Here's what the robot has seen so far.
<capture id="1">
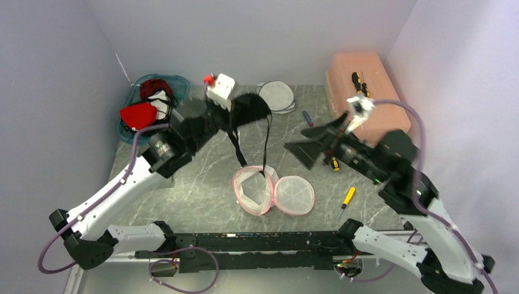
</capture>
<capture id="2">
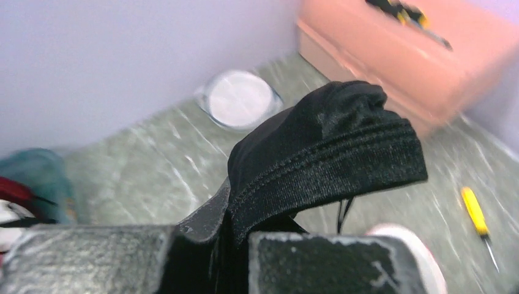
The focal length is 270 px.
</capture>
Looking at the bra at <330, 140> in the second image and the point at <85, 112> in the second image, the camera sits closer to the bra at <330, 140> in the second image.
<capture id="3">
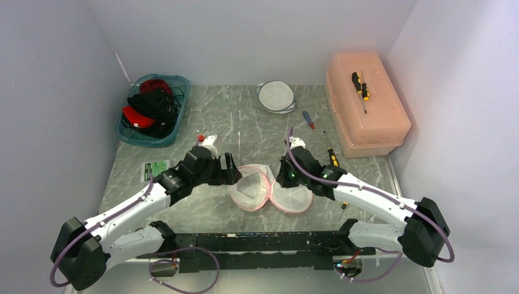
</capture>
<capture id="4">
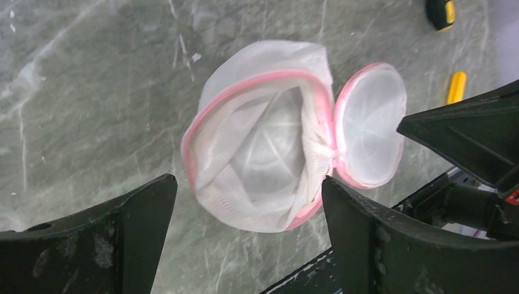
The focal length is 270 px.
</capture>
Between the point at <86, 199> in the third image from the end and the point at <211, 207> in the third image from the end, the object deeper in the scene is the point at <86, 199> in the third image from the end.
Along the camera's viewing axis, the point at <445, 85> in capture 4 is 43 cm out.
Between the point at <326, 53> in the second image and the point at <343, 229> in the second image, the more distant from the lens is the point at <326, 53> in the second image.
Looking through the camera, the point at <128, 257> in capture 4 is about 9 cm away.
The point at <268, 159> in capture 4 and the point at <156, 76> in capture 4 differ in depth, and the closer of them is the point at <156, 76> in capture 4.
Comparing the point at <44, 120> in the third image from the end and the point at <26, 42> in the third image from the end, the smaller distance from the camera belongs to the point at <26, 42> in the third image from the end.
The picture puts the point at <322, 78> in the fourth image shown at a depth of 23 cm.
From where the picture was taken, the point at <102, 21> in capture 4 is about 20 cm away.
